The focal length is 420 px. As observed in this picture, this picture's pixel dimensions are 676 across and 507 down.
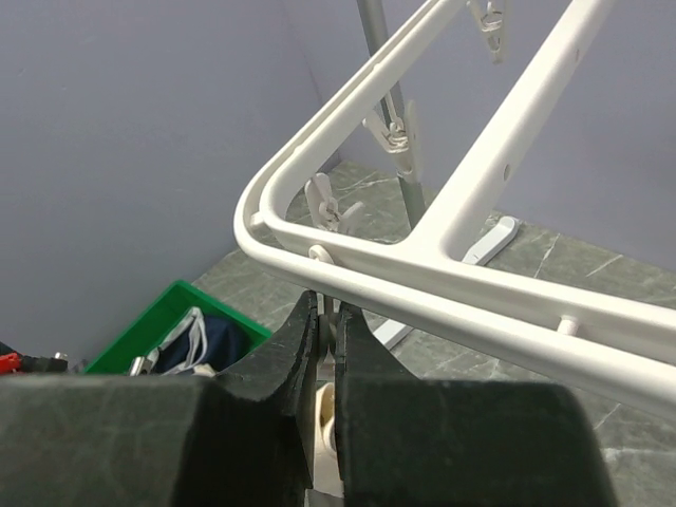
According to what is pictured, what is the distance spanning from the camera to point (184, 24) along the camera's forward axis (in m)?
0.71

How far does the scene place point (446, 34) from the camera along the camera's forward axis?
0.59 meters

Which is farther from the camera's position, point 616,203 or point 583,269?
point 583,269

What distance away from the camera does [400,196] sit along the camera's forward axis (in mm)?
850

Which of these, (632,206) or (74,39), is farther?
(74,39)

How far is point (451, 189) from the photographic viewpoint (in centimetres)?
13.5

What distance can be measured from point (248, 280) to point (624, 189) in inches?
25.12

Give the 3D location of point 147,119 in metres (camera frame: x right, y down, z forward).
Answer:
(-0.347, -0.230, 0.721)

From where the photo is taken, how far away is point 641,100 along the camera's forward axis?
1.502 ft

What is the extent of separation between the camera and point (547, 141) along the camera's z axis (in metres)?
0.58

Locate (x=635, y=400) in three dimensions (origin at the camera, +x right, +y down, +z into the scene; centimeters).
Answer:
(6.0, 3.1, 8.4)

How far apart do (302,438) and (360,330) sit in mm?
49

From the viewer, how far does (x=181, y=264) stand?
856 mm

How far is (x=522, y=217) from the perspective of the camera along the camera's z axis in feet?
2.31

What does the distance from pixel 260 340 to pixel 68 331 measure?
0.39 meters

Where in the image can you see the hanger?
[397, 139]

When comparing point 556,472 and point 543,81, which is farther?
point 543,81

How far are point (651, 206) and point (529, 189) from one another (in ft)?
0.55
